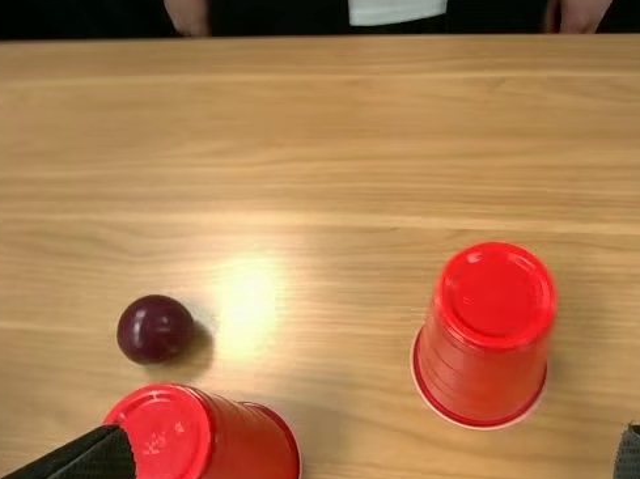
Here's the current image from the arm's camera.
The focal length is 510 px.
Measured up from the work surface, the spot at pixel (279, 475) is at 3.0 centimeters.
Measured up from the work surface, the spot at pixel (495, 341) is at 11.3 centimeters.
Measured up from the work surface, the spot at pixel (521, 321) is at 11.3 centimeters.
